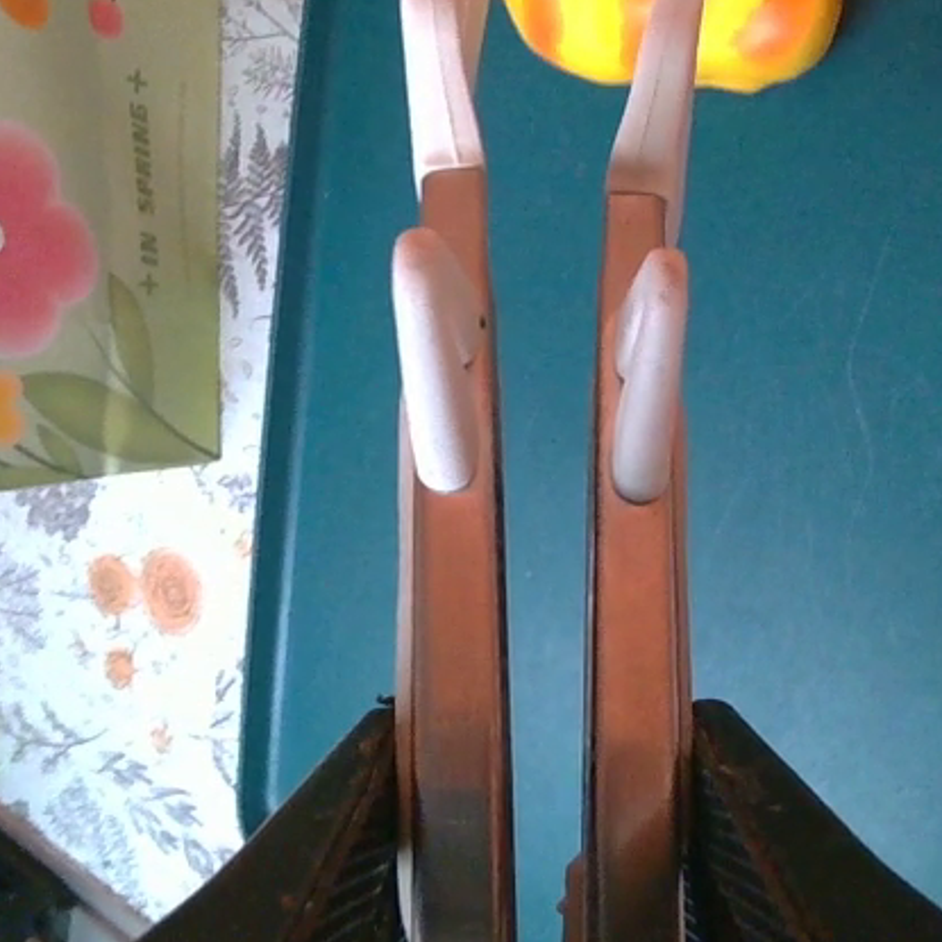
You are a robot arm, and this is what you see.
Pushing it toward the image centre, which direction does the bread @ (763,1) go: right or left?
A) right
B) left
=> B
A puck slides from the flat teal tray @ (934,398) horizontally toward the right border of the image. Will it go over the image's central vertical line?
A) no
B) yes
=> A
